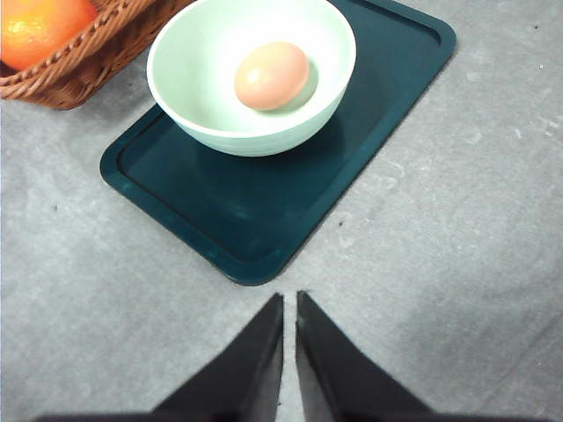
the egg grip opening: 5.6 cm
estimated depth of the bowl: 29.9 cm
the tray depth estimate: 27.2 cm
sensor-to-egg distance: 27.3 cm
